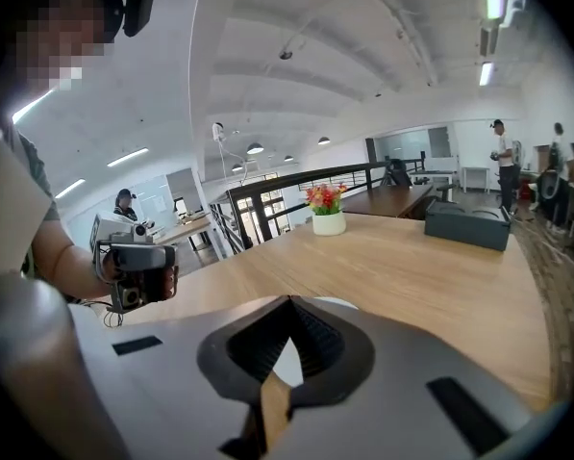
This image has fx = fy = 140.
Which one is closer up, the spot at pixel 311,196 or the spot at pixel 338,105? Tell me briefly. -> The spot at pixel 311,196, it seems.
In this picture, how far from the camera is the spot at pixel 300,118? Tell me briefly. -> Depth: 16.4 feet.
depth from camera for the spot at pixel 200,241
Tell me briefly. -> Roughly 12.3 feet.
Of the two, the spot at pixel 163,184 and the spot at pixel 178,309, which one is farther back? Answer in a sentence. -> The spot at pixel 163,184 is further.
